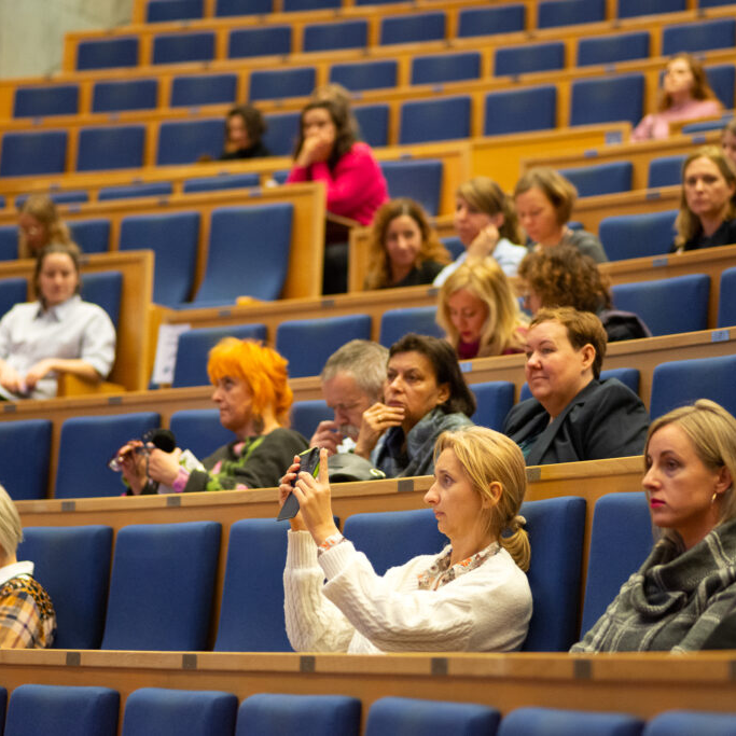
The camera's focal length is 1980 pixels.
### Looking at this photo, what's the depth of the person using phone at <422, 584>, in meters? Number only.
3.92

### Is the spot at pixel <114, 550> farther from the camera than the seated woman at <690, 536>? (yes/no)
Yes

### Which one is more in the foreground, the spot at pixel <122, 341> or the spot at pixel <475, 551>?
spot at pixel <475, 551>

